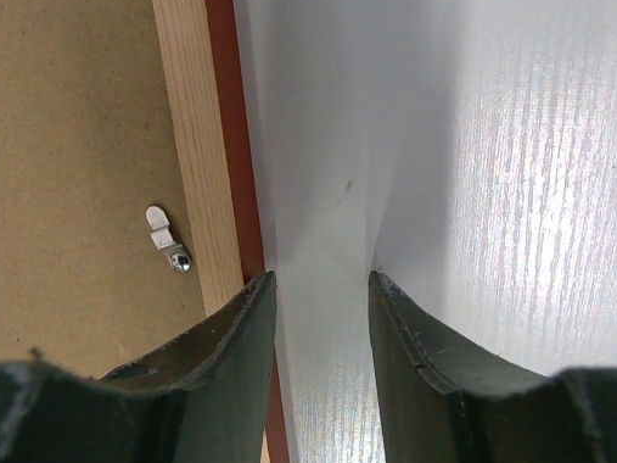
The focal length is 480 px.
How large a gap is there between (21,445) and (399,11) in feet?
0.420

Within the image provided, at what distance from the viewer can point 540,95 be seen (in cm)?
12.5

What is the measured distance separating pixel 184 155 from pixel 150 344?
0.078 m

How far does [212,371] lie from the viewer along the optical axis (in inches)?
2.94

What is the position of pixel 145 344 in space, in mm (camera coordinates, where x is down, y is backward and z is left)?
(44, -184, 63)

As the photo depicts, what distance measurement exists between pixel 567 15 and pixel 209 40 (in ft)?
0.323

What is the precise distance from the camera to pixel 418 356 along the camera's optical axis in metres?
0.080

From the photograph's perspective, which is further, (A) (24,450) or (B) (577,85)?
(B) (577,85)

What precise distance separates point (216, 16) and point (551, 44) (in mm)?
94

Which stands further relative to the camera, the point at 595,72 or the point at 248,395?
the point at 595,72

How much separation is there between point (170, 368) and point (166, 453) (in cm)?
2.6

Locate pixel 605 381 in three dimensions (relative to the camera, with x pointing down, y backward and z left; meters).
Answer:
(0.010, -0.032, -0.021)

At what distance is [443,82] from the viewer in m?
0.130

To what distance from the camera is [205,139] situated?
0.490ft

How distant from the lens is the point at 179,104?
0.486ft

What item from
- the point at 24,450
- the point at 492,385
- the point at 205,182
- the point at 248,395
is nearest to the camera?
the point at 24,450

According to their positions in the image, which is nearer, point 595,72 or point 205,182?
point 595,72

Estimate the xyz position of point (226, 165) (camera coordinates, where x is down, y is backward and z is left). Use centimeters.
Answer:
(-2.1, -14.9, 2.6)

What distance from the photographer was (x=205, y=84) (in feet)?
0.470

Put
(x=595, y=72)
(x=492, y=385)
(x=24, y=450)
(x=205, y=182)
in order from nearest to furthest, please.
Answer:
(x=24, y=450)
(x=492, y=385)
(x=595, y=72)
(x=205, y=182)

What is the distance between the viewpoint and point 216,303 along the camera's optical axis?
0.165 m

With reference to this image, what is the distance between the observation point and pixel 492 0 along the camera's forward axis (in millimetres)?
121
